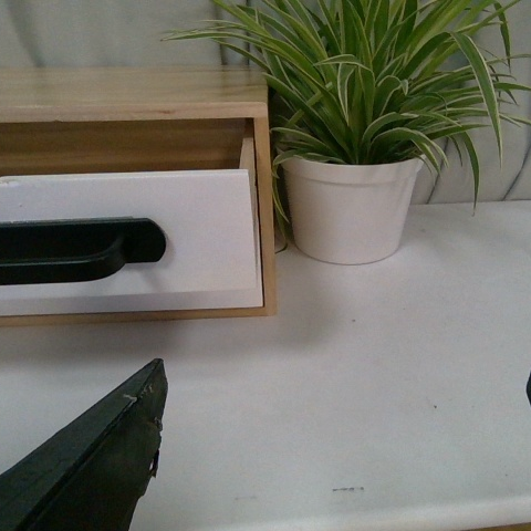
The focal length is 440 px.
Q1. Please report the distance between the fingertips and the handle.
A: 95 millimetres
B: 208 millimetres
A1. B: 208 millimetres

